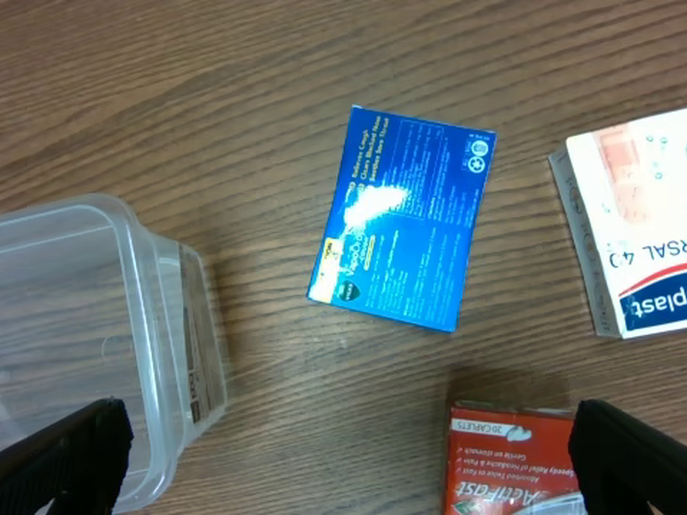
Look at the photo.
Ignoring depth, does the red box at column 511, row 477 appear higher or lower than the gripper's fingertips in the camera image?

The red box at column 511, row 477 is lower in the camera image.

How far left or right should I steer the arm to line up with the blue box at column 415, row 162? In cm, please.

Around 3.8 centimeters right.

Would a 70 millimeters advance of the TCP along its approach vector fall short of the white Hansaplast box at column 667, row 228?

yes

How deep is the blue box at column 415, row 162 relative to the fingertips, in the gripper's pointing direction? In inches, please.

Something like 7.2 inches.

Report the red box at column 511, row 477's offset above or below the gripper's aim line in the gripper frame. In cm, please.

Shift 12.5 centimeters down.

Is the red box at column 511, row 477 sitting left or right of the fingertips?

Right!

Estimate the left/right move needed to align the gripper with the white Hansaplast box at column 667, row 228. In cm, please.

Maybe 16.1 centimeters right.

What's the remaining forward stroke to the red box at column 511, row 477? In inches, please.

3.6 inches.

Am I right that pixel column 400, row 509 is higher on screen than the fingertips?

No.

